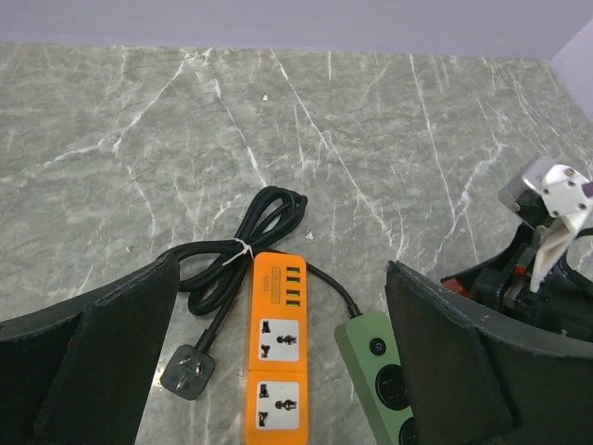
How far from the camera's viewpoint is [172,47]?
463 millimetres

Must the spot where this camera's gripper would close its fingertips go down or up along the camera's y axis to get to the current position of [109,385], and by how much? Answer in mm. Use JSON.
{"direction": "down", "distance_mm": 26}

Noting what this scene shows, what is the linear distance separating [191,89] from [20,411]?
42.8 cm

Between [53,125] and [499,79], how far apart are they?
682mm

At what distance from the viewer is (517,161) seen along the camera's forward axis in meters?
0.541

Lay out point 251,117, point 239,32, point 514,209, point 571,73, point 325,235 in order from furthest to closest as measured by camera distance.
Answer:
point 571,73, point 239,32, point 251,117, point 325,235, point 514,209

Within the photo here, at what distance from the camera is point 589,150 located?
1.989ft

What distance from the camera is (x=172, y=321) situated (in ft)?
1.037

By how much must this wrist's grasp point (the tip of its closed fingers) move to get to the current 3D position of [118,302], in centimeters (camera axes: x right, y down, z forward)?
(-4.4, 0.4, -4.8)

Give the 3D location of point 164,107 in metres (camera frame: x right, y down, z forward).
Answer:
(-0.151, -0.136, 0.417)

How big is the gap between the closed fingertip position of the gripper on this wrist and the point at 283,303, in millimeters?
176

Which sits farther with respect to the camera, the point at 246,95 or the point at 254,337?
the point at 246,95

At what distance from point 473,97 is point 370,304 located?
1.373 feet

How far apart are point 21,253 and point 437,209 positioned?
1.449 feet

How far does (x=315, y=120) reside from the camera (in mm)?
469

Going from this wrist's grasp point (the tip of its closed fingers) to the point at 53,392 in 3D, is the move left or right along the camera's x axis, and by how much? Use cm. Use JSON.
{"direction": "left", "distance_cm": 4.5}

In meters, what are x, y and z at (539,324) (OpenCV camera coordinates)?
(0.163, 0.067, 0.239)

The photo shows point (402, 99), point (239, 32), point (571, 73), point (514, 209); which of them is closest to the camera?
point (514, 209)

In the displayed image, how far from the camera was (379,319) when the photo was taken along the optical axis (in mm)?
336

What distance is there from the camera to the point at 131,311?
10.9cm

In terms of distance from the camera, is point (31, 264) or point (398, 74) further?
point (398, 74)

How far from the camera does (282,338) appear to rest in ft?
0.995

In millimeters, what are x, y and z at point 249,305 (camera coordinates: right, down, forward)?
(-40, 71, 322)

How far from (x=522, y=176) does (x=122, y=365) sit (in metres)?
0.231

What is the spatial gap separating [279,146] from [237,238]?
145mm

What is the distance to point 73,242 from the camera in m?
0.324

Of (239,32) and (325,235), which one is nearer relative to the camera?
(325,235)
